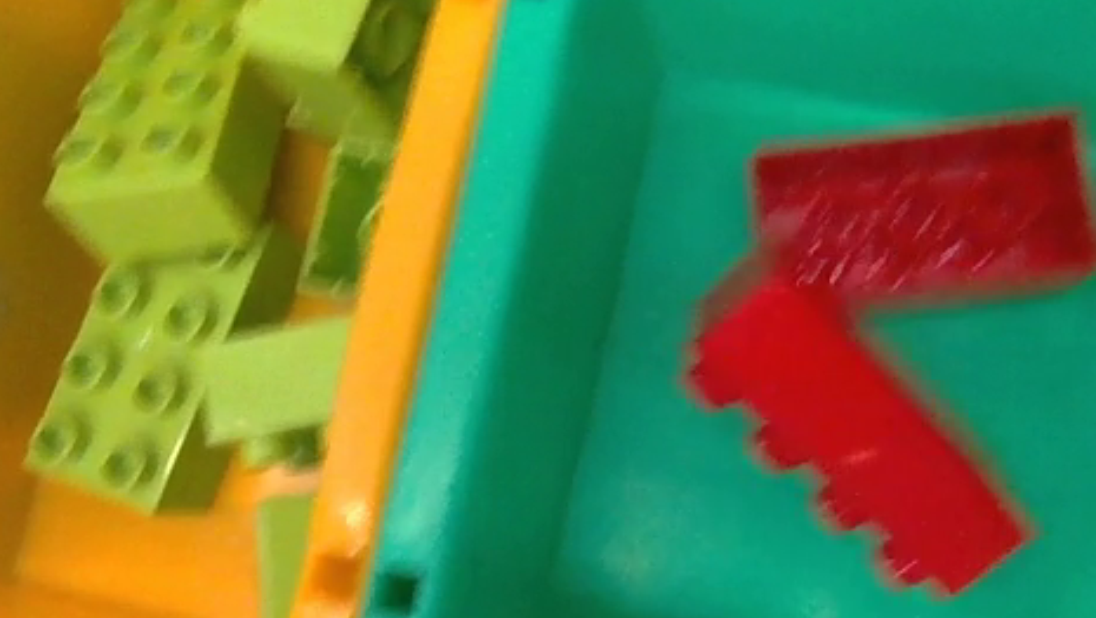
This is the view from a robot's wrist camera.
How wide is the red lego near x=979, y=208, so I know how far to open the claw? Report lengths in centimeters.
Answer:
around 3.1 cm
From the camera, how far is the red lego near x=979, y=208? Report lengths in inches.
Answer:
around 6.9 in
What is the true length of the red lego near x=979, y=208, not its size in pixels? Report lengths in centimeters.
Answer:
around 6.3 cm
